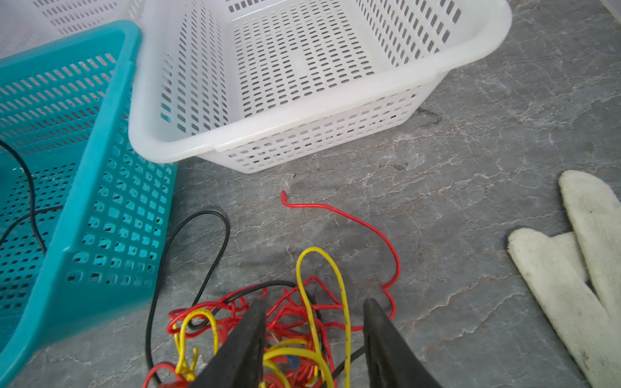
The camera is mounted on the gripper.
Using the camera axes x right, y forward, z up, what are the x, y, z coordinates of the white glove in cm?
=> (17.0, 16.6, -5.3)
